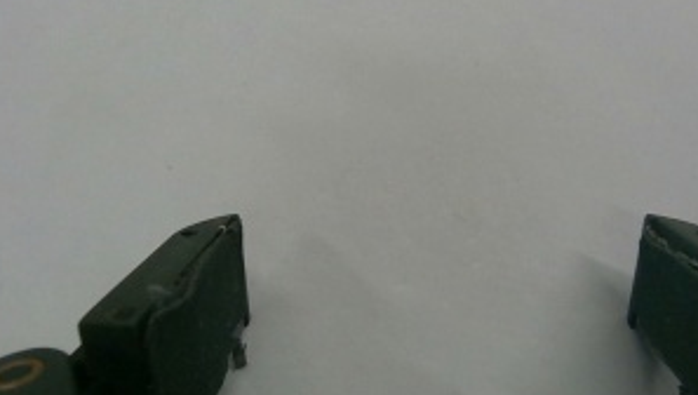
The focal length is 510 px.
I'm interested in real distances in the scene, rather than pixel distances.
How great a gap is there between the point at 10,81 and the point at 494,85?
12.0 cm

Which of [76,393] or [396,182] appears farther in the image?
[396,182]

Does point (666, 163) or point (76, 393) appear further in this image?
point (666, 163)

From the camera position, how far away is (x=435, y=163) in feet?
0.365

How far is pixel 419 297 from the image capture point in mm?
95

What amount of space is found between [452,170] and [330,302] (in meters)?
0.039

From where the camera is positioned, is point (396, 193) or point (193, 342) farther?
point (396, 193)

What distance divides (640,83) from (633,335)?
0.250ft

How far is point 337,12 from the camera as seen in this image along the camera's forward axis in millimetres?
145

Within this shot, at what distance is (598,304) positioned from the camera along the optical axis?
0.092 metres

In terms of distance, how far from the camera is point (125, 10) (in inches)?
5.90

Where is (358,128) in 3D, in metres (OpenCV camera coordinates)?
(0.002, -0.016, 0.119)

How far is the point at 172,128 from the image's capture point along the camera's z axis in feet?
0.400

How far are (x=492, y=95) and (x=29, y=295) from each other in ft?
0.350

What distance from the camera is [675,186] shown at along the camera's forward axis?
107mm

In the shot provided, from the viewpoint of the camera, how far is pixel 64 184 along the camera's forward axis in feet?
0.372

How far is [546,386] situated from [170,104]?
0.103 m

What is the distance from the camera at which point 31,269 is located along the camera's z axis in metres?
0.104

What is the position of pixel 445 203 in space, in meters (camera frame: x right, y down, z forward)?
(0.020, 0.001, 0.105)

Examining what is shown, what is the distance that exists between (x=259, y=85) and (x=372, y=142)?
0.110ft

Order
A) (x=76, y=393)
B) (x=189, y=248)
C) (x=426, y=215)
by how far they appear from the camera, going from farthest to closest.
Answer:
(x=426, y=215), (x=189, y=248), (x=76, y=393)

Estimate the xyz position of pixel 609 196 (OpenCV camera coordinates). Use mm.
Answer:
(55, 0, 103)

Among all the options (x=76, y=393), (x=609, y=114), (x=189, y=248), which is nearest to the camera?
(x=76, y=393)
